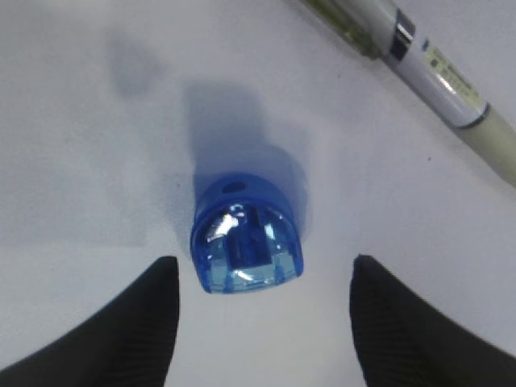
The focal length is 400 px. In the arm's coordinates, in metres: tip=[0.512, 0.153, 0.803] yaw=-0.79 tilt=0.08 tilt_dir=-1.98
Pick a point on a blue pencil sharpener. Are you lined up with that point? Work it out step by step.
Blue pencil sharpener: at (246, 243)
Spot straight below the gripper: (265, 263)
Gap right in the picture ≈ -0.006 m
Gap up in the picture ≈ 0.008 m
Picture right, in the arm's axes = (cos(yaw), sin(yaw)) = (cos(-0.79), sin(-0.79)) = (0.704, -0.710)
Picture up, in the arm's axes = (-sin(yaw), cos(yaw)) = (0.710, 0.704)
Move = gap right * picture right + gap up * picture up = -0.006 * (0.704, -0.710) + 0.008 * (0.710, 0.704) = (0.001, 0.010) m
New position = tip + move = (0.512, 0.153) + (0.001, 0.010) = (0.513, 0.163) m
Length of the move = sqrt(0.001^2 + 0.010^2) = 0.010 m
Lined up (within 0.02 m)? 0.010 < 0.02, so yes
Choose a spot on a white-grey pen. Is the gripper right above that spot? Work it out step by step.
White-grey pen: at (440, 77)
Spot straight below the gripper: (265, 263)
Gap right in the picture ≈ 0.050 m
Gap up in the picture ≈ 0.058 m
Picture right, in the arm's axes = (cos(yaw), sin(yaw)) = (cos(-0.79), sin(-0.79)) = (0.704, -0.710)
Picture up, in the arm's axes = (-sin(yaw), cos(yaw)) = (0.710, 0.704)
Move = gap right * picture right + gap up * picture up = 0.050 * (0.704, -0.710) + 0.058 * (0.710, 0.704) = (0.076, 0.005) m
New position = tip + move = (0.512, 0.153) + (0.076, 0.005) = (0.588, 0.158) m
Length of the move = sqrt(0.076^2 + 0.005^2) = 0.076 m
Lined up (within 0.02 m)? 0.076 >= 0.02, so no
